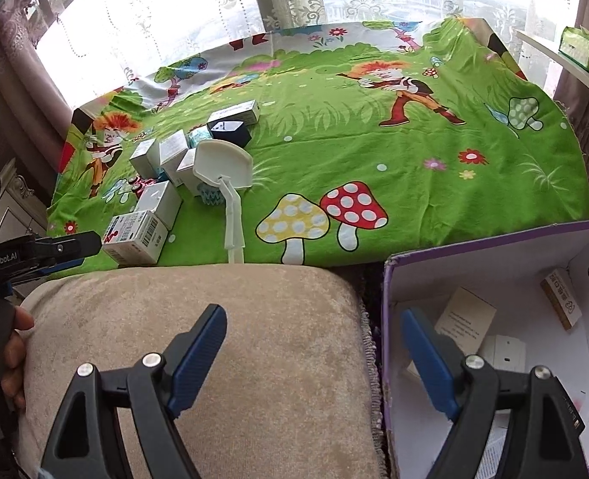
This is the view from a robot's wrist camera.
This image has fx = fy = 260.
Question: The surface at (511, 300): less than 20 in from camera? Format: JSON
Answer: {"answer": true}

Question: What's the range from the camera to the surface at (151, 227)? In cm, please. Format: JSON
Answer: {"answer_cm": 23.3}

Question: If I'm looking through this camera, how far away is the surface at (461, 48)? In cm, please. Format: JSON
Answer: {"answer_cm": 29.2}

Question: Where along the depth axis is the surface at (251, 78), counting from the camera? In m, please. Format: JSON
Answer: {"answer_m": 0.483}

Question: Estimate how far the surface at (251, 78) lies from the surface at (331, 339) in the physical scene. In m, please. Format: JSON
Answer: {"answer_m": 0.541}

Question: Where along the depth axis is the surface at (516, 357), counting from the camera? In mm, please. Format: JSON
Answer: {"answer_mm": 174}

